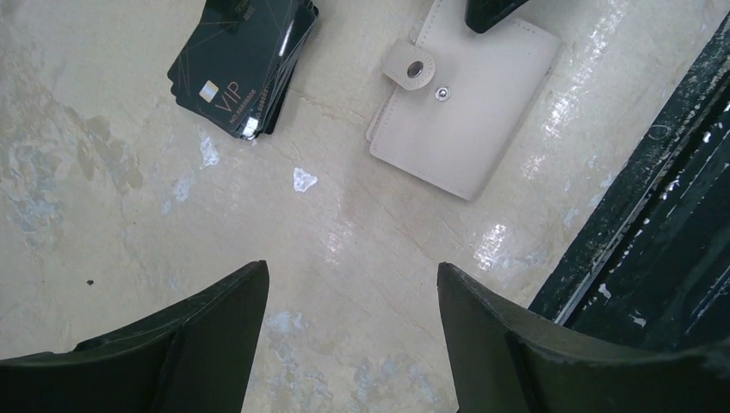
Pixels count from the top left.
Q1. How far must I translate sideways so my jaws align with the card holder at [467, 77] in centimetres? Roughly is fine.
A1. 7 to the right

Q2. If we only count the gripper's forward direction, how far is the card holder from the fingertips in centimetres? Roughly is fine. Leave out the unit.
A2. 13

